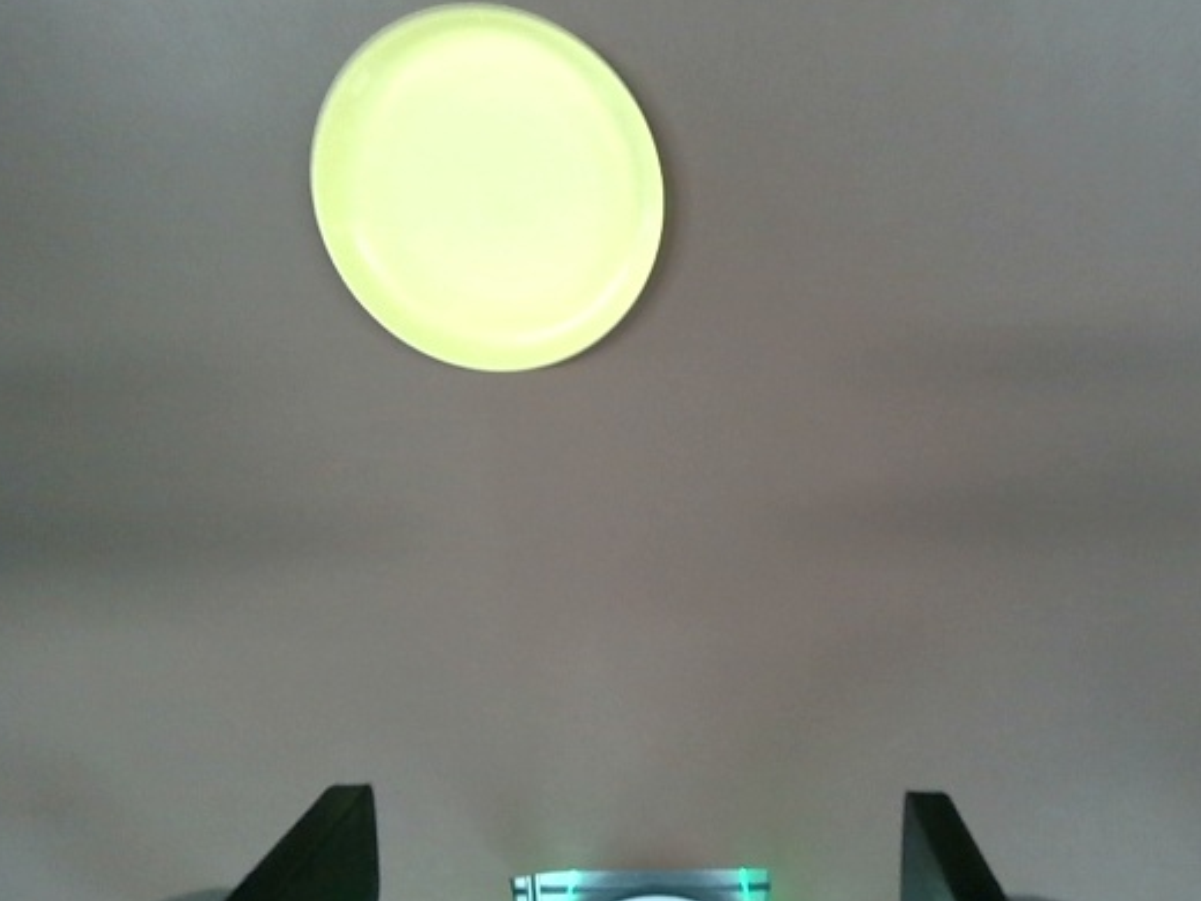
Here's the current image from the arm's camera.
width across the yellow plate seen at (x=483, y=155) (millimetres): 184
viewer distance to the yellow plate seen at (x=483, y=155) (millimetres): 474
